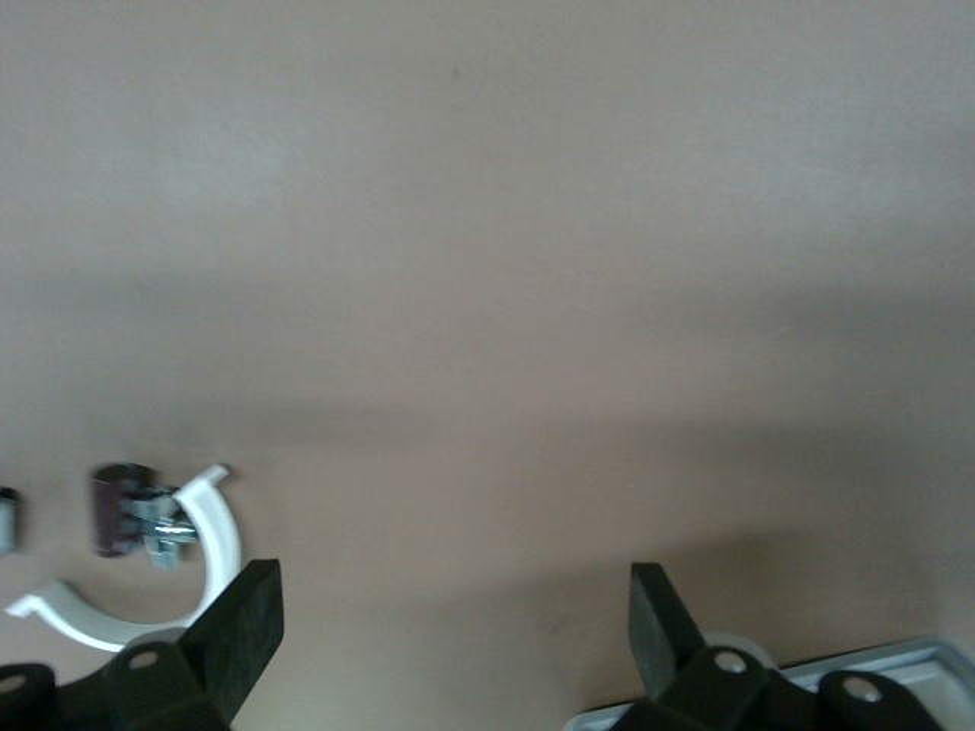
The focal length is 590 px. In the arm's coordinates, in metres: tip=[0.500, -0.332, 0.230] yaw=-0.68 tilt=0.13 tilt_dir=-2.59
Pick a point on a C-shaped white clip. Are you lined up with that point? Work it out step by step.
C-shaped white clip: at (55, 602)
Spot straight below the gripper: (492, 390)
Gap right in the picture ~ -0.329 m
Gap up in the picture ~ -0.157 m
Picture right, in the arm's axes = (cos(yaw), sin(yaw)) = (cos(-0.68), sin(-0.68)) = (0.778, -0.629)
Picture up, in the arm's axes = (-sin(yaw), cos(yaw)) = (0.629, 0.778)
Move = gap right * picture right + gap up * picture up = -0.329 * (0.778, -0.629) + (-0.157) * (0.629, 0.778) = (-0.355, 0.085) m
New position = tip + move = (0.500, -0.332) + (-0.355, 0.085) = (0.145, -0.247) m
Distance to move = sqrt((-0.355)**2 + 0.085**2) = 0.365 m
Lined up (within 0.02 m)? 0.365 >= 0.02, so no
